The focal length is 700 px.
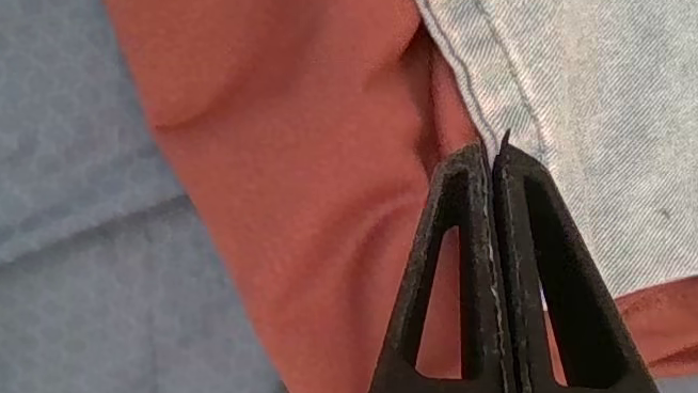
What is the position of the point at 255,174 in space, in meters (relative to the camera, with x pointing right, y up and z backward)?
(-0.026, 0.006, -0.201)

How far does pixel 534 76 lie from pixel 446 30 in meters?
0.024

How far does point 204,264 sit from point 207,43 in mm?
70

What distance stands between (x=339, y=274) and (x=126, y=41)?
0.298 ft

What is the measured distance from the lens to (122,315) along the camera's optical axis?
8.97 inches

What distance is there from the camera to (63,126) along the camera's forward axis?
21.7 cm

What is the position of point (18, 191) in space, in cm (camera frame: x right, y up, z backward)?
(-9.6, 0.2, -21.7)

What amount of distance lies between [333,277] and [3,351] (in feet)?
0.359

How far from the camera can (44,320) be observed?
225 millimetres

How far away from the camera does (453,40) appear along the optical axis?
16.9 centimetres

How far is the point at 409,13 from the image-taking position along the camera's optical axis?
184mm

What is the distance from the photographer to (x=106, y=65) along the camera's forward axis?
0.219 metres

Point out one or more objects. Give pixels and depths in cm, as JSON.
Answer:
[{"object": "brown fabric", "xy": [256, 65], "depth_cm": 20.5}]

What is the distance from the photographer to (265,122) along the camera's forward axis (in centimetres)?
20.2

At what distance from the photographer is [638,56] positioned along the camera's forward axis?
0.179 metres
